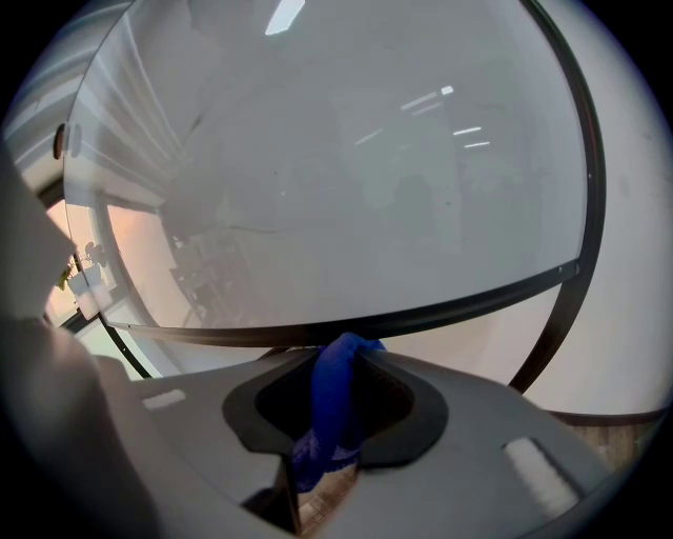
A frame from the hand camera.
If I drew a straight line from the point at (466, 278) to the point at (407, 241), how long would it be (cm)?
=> approx. 4.8 centimeters
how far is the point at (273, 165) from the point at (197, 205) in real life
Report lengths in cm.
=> approx. 5.6 centimeters
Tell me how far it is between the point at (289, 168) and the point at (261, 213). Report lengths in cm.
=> approx. 2.6 centimeters
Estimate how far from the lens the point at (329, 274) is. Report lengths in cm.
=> approx. 8.6 centimeters
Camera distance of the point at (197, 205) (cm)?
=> approx. 7.3 centimeters
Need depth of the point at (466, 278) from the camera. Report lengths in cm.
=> approx. 8.3 centimeters
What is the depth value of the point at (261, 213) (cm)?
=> approx. 7.5 centimeters
